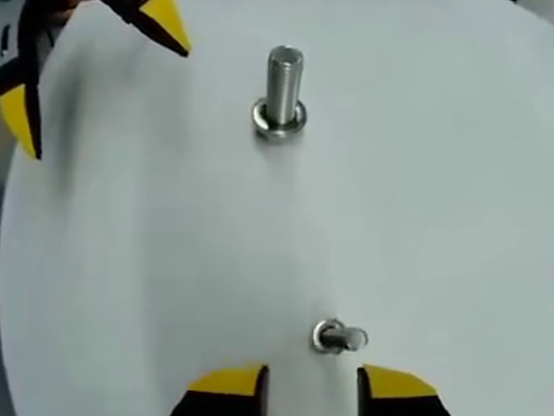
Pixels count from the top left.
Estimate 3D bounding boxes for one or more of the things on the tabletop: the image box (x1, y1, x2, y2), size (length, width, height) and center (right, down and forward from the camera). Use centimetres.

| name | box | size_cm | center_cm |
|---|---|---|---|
| silver metal bolt | [252, 46, 308, 138] | [3.4, 2.4, 6.6] | [0.1, -6.4, 17.5] |

